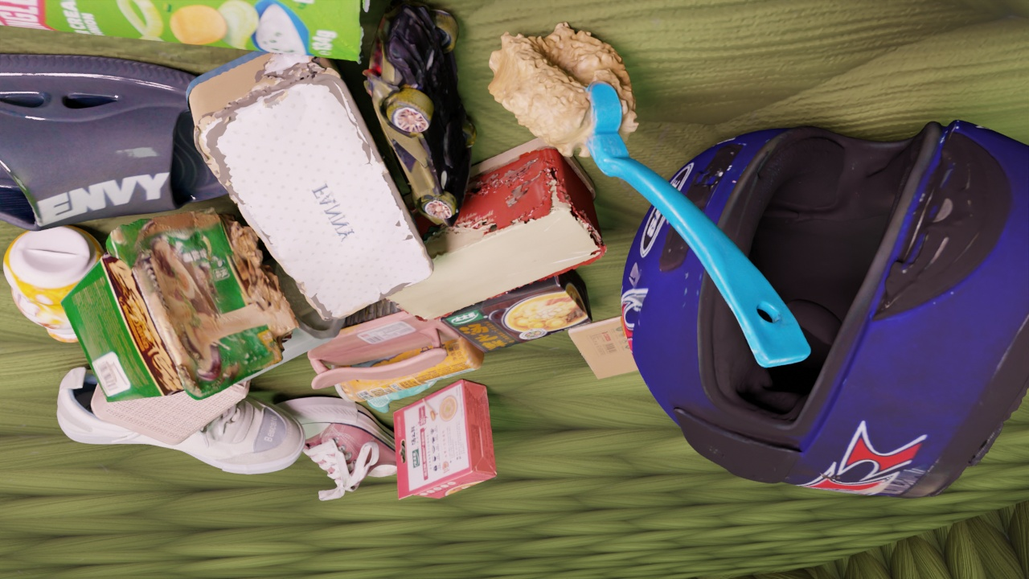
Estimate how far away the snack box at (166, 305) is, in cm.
51.1
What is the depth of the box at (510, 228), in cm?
55.0
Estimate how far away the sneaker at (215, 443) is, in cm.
75.2
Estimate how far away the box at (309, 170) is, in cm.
44.6
